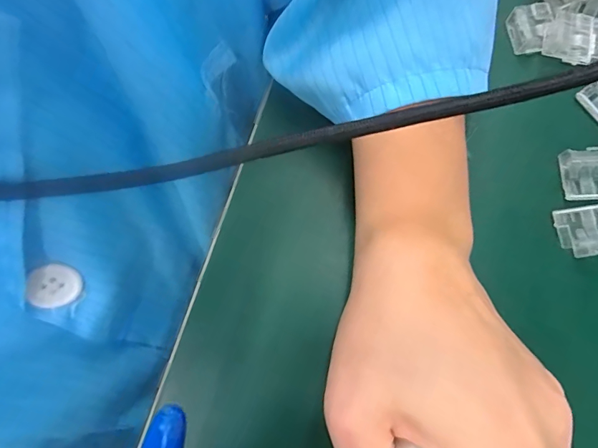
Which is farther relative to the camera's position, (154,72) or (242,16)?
(242,16)

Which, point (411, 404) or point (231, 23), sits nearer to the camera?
point (411, 404)

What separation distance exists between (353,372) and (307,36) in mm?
149

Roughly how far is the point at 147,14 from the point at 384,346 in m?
0.15

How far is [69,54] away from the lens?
0.14m

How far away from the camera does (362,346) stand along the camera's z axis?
0.454 ft

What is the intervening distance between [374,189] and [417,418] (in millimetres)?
85

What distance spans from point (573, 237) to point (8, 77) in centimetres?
24.0

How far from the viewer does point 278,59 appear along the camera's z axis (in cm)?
19.9

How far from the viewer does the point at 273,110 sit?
0.750ft

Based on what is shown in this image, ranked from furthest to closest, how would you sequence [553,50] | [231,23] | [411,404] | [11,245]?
[553,50] > [231,23] > [11,245] > [411,404]

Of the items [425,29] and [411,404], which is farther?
[425,29]

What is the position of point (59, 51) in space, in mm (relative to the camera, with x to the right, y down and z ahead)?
(-79, -57, 142)

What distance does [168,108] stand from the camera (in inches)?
7.00

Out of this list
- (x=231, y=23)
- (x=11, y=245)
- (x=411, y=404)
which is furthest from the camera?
(x=231, y=23)

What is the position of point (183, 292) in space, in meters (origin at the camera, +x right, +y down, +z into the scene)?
(-0.066, 0.039, 0.241)

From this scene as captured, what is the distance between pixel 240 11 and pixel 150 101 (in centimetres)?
6.0

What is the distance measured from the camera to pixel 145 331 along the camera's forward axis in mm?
223

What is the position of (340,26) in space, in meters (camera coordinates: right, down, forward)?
(0.019, -0.088, 0.181)

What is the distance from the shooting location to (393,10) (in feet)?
0.54

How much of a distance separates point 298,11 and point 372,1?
0.111 feet

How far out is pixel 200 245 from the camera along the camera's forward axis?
0.24 meters

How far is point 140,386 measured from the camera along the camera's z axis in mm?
225
